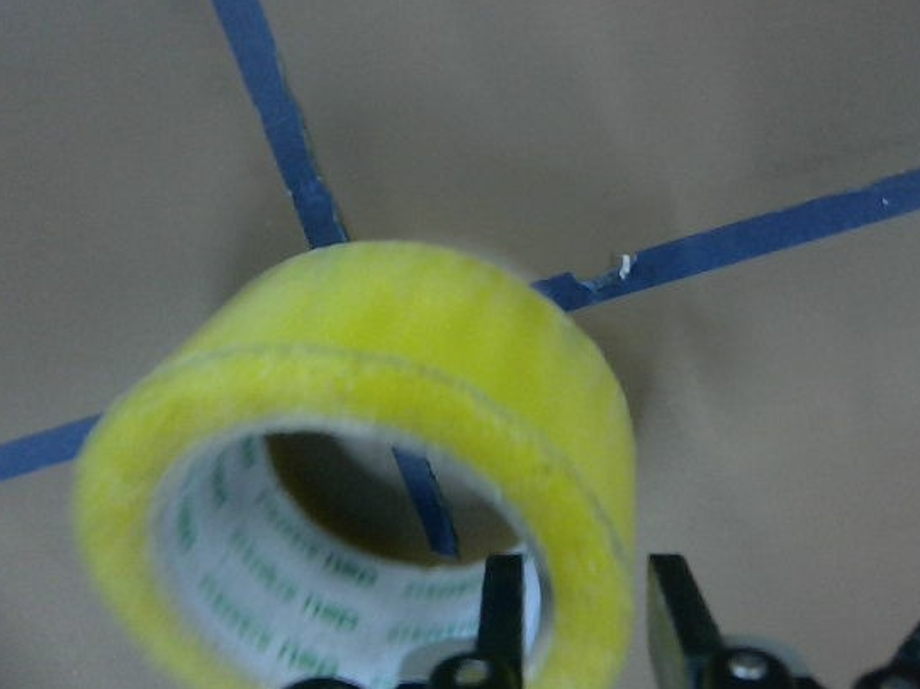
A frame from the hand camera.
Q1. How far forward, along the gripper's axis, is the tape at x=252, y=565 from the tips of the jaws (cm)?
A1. 2.0

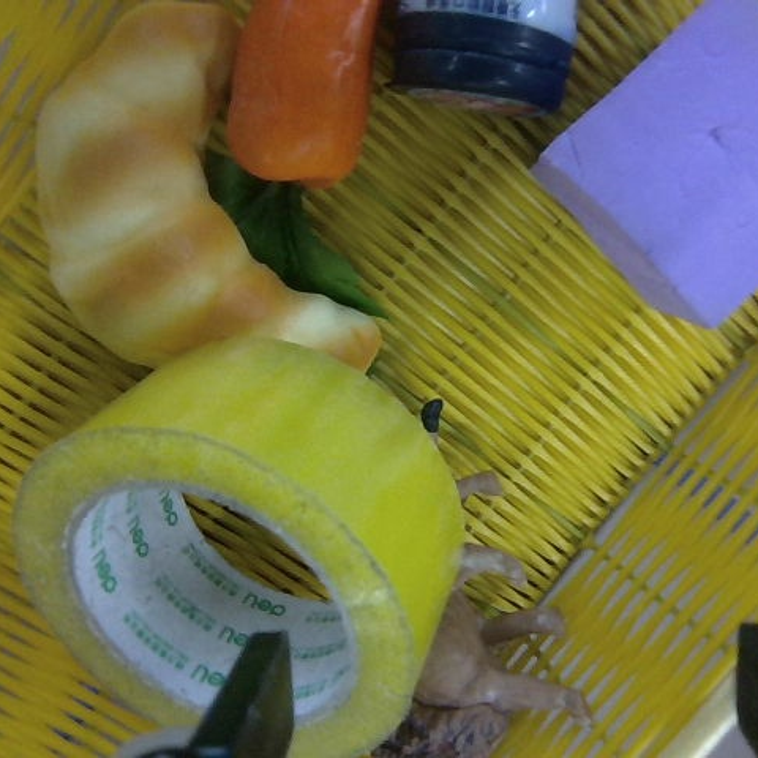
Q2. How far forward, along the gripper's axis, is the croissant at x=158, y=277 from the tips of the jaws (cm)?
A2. 3.9

